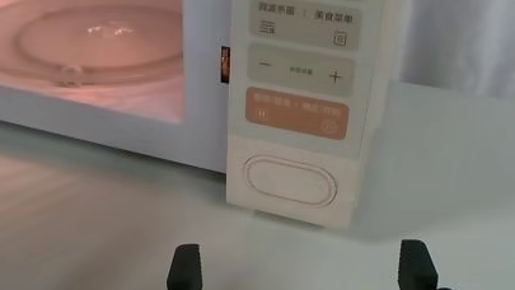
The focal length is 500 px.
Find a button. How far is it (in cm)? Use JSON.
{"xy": [279, 177], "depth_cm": 30.3}
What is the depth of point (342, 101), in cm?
27.1
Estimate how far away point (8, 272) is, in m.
0.278
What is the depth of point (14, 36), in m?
0.456
